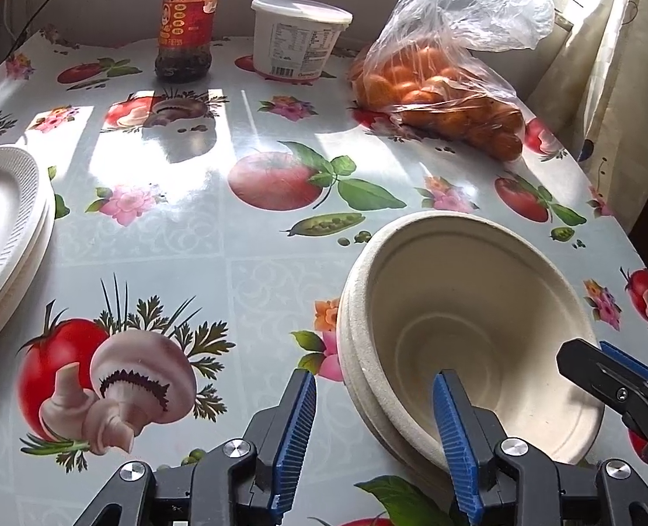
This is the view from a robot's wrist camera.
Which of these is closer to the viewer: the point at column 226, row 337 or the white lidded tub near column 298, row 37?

The point at column 226, row 337, I think.

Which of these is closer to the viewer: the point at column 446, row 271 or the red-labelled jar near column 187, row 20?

The point at column 446, row 271, I think.

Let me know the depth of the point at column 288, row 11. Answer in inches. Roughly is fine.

Roughly 12in.

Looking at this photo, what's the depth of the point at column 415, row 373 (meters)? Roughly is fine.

Somewhere near 0.17m.

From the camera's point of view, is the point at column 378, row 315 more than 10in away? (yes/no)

no

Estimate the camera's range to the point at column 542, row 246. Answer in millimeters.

Depth: 281mm.

